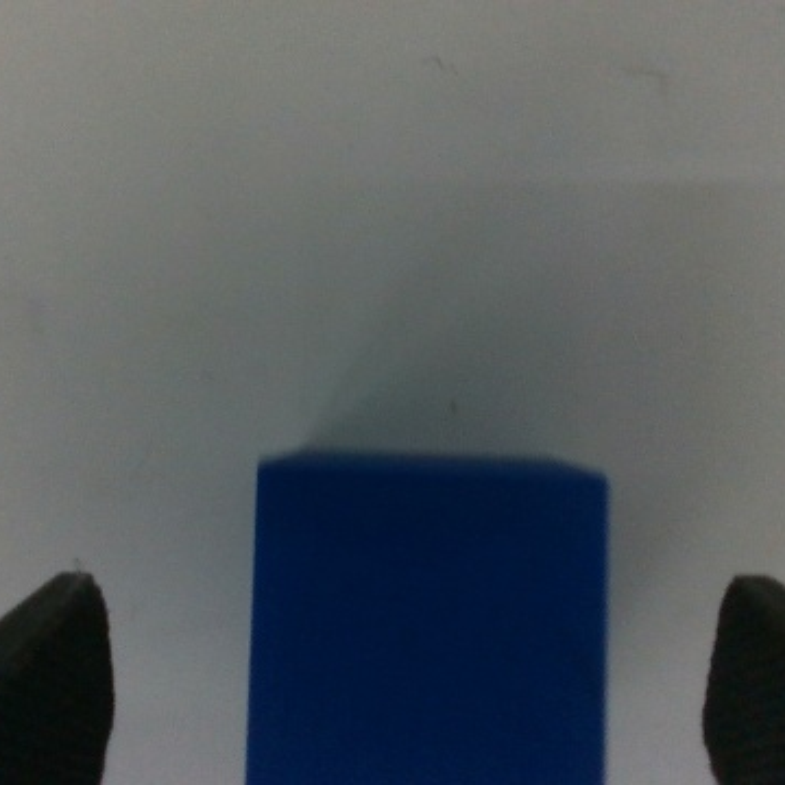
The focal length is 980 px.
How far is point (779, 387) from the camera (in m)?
0.181
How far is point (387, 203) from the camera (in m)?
0.186
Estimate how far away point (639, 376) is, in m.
0.182
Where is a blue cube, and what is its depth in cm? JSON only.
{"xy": [432, 618], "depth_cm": 13.3}
